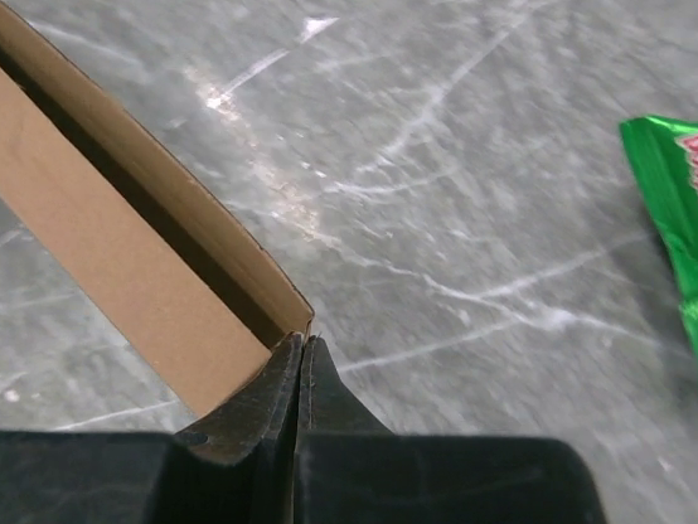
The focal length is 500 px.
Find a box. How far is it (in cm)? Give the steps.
Location: (198, 296)
Opposite edges: (29, 229), (141, 128)
Apparent span = √((141 − 29)² + (229 − 128)²) = 151 px
True span ≈ 5.2 cm
Distance = focal length × true span / apparent span = 500 × 5.2 / 151 = 17.2 cm
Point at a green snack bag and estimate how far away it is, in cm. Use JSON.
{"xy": [670, 151], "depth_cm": 21.6}
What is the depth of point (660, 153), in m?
0.22
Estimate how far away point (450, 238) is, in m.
0.30
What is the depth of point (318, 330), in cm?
29.6
